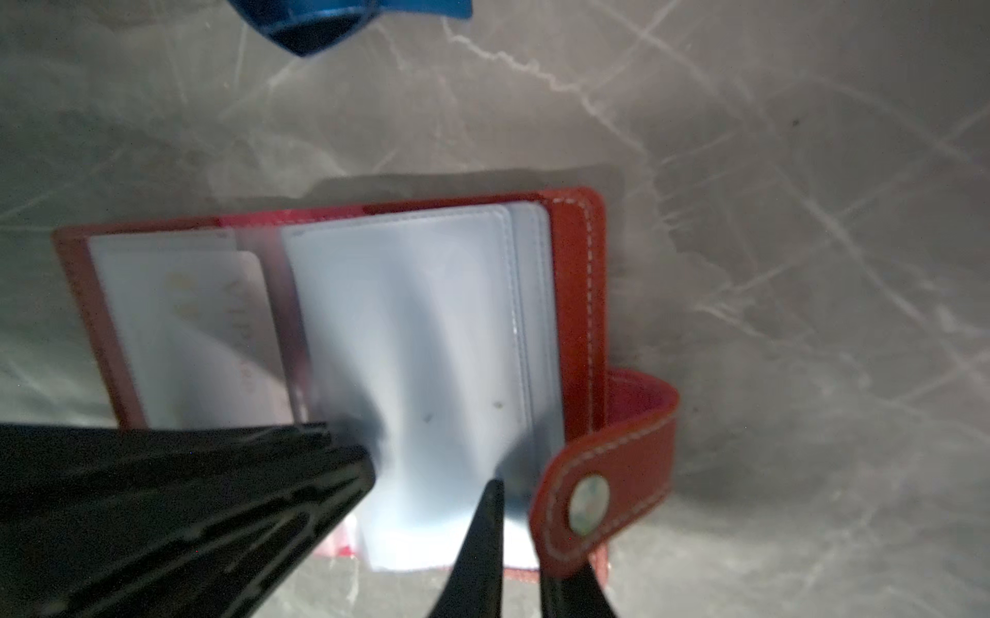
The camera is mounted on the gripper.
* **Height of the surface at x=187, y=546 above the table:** 4 cm.
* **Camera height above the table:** 8 cm.
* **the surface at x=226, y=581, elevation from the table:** 3 cm.
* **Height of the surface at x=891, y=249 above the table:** 0 cm.
